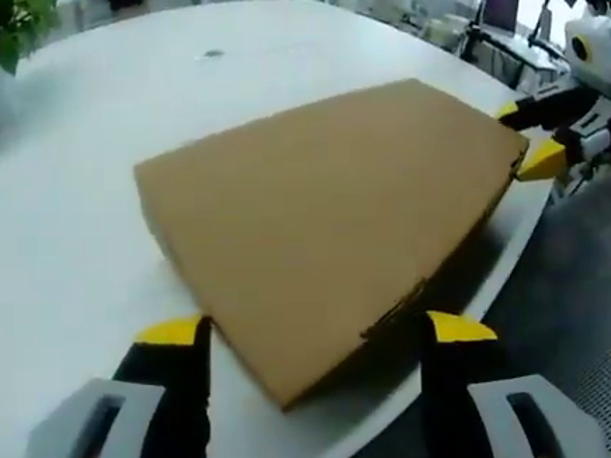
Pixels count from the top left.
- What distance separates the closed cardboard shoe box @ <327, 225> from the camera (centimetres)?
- I'd estimate 13.5cm.
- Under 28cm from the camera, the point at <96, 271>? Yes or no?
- Yes
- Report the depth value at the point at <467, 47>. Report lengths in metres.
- Maybe 0.853m.
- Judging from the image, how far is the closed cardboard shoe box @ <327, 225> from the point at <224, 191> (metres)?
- Around 0.053m.
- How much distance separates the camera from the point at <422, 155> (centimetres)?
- 18.7cm from the camera.
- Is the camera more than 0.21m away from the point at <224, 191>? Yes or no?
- No
